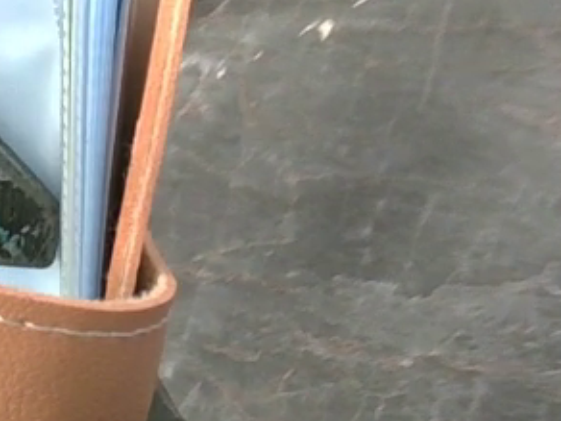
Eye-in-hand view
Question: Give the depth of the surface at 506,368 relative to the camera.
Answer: roughly 9.6 in

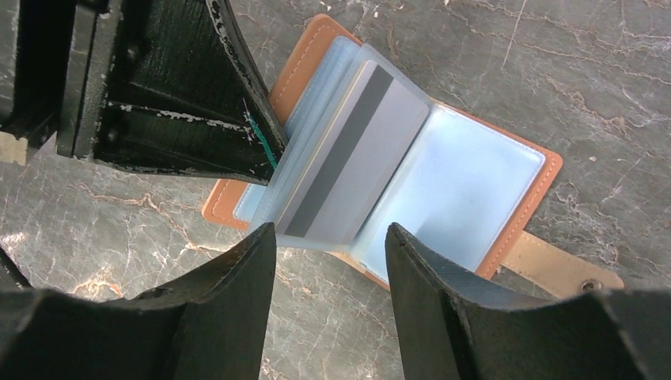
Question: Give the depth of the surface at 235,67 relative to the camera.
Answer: roughly 4.3 in

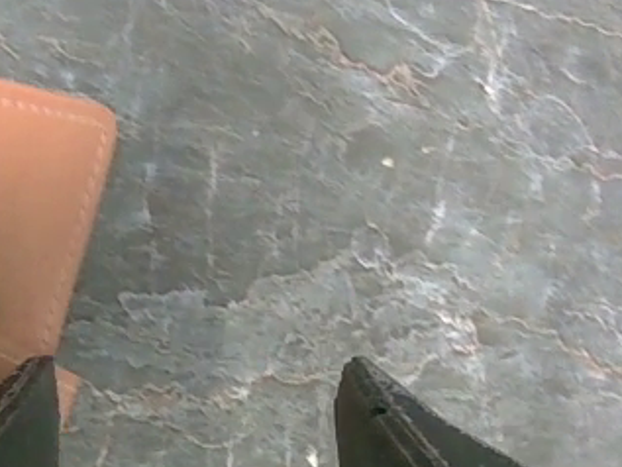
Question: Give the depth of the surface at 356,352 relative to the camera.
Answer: roughly 8.2 in

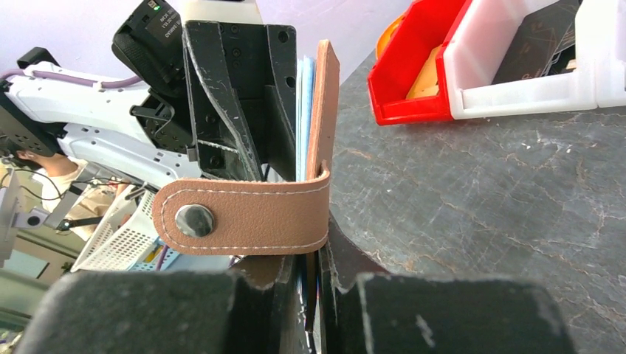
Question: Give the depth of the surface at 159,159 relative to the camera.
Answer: roughly 18.1 in

